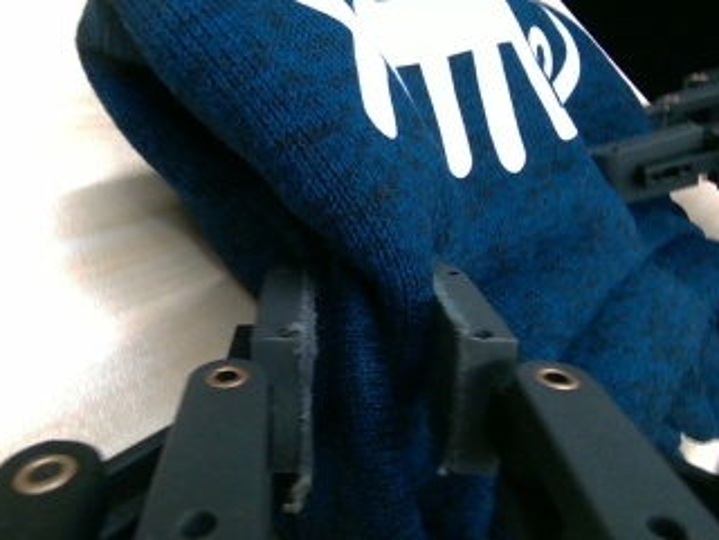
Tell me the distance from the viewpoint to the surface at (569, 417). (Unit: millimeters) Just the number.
63

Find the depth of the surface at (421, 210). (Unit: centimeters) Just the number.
8.9

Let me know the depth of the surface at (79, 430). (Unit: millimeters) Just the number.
89

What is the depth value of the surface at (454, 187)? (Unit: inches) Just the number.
4.7

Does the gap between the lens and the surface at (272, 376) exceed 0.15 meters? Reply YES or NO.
NO.

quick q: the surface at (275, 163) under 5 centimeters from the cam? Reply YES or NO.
NO.

